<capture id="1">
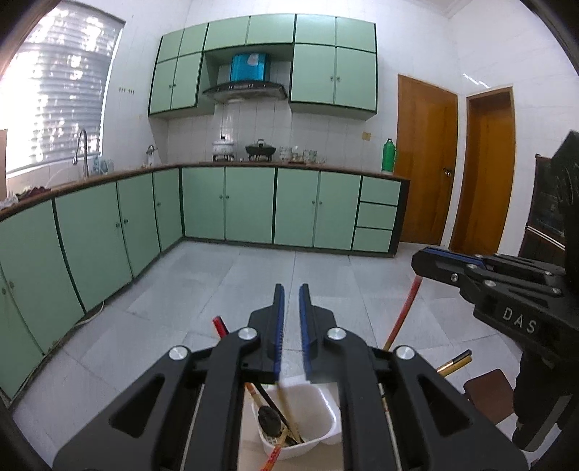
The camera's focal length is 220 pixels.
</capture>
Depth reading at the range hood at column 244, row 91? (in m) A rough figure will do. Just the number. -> 1.7
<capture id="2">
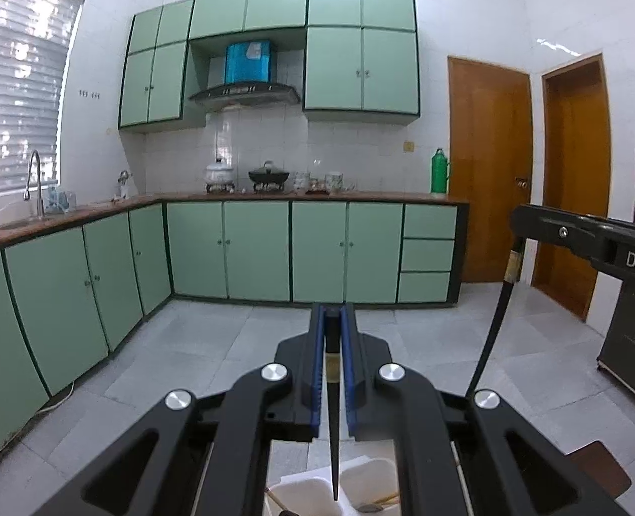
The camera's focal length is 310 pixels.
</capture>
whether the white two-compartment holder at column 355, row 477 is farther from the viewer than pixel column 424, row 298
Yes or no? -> no
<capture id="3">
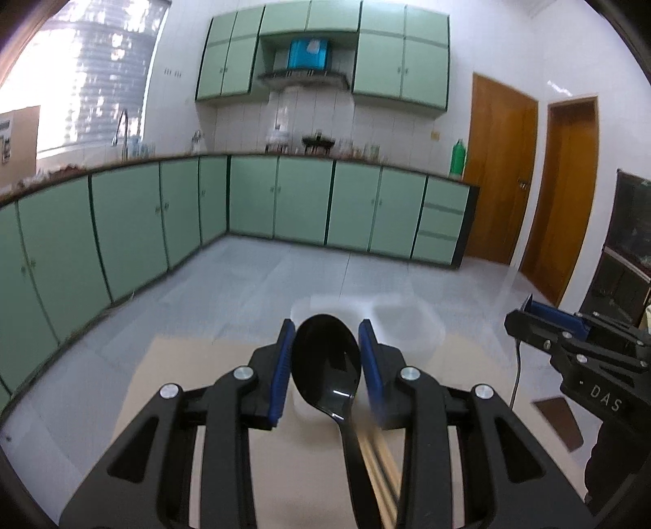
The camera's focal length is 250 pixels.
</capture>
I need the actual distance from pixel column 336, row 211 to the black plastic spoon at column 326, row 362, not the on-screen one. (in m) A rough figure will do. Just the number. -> 1.9
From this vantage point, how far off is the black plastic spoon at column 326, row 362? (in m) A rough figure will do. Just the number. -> 0.1
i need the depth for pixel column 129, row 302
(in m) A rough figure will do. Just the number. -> 1.1
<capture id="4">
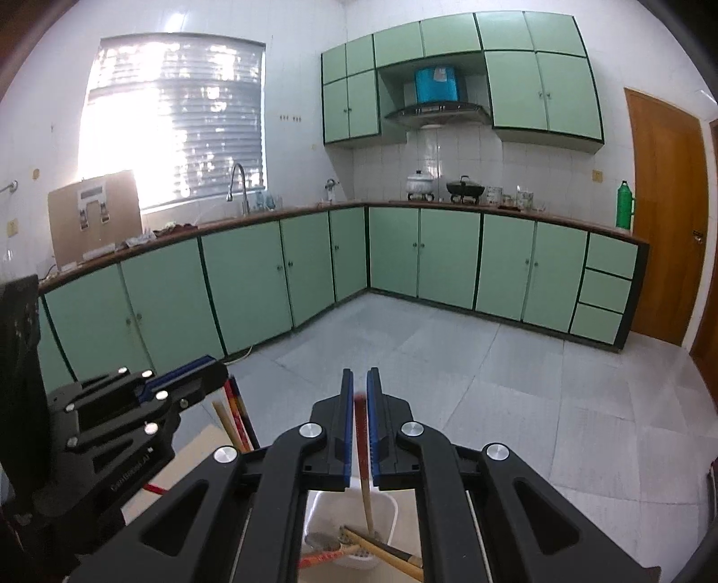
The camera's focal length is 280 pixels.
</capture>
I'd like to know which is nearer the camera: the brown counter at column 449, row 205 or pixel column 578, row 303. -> pixel column 578, row 303
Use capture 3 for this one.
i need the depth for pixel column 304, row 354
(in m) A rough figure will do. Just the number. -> 0.1
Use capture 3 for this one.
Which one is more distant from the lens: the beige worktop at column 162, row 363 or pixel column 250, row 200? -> pixel column 250, row 200
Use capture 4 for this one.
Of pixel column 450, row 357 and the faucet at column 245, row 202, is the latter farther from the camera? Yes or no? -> yes
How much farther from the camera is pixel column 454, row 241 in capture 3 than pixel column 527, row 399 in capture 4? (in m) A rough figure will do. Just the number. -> 0.8
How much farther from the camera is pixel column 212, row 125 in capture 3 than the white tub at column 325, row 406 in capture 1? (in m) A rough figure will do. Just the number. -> 2.1
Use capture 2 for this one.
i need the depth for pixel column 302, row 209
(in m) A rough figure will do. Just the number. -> 1.9
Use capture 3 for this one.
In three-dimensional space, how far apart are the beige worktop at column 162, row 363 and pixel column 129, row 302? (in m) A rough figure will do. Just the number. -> 1.2
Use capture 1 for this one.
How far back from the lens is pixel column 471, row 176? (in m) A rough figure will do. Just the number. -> 2.0
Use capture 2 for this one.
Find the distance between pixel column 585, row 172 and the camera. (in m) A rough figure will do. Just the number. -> 1.7
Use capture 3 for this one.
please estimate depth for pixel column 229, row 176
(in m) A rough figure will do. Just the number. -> 2.0
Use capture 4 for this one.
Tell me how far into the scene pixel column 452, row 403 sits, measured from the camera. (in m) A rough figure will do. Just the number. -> 1.1
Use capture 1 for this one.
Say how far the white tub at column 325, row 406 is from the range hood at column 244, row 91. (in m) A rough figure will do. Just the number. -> 2.2
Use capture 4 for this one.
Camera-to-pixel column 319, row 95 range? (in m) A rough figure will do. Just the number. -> 2.0
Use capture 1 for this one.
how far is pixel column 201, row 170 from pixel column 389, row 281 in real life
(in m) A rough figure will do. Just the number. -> 1.9
